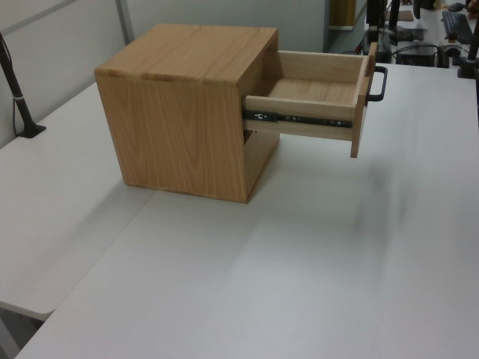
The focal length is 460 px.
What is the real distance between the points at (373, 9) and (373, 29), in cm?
5.1
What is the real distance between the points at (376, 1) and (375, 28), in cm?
6.0
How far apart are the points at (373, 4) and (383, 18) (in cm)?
12.9
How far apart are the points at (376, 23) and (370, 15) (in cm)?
3.3
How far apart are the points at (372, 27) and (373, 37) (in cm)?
2.3
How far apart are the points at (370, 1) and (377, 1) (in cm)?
1.5
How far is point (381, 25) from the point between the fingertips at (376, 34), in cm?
4.4
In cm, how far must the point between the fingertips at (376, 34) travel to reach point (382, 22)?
4.6
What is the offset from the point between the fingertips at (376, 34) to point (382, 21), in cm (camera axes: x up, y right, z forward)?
3.6, 2.2, 2.0
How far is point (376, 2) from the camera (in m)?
0.952
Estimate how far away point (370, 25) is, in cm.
99.4
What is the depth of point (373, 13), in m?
0.995
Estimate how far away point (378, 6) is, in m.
0.954
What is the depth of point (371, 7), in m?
0.960
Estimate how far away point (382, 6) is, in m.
0.985
